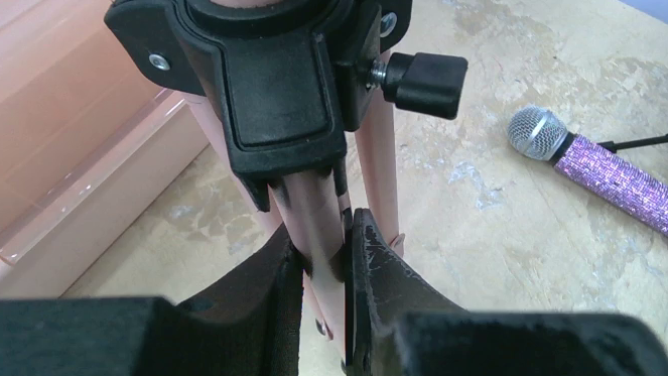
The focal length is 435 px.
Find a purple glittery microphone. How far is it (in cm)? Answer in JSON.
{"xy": [648, 197], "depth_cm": 38.5}
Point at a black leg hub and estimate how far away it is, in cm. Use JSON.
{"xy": [275, 71], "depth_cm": 8.3}
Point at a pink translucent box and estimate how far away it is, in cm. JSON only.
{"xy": [23, 101], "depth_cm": 27.3}
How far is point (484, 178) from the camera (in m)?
0.436
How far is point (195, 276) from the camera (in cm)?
39.1
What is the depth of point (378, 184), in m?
0.164
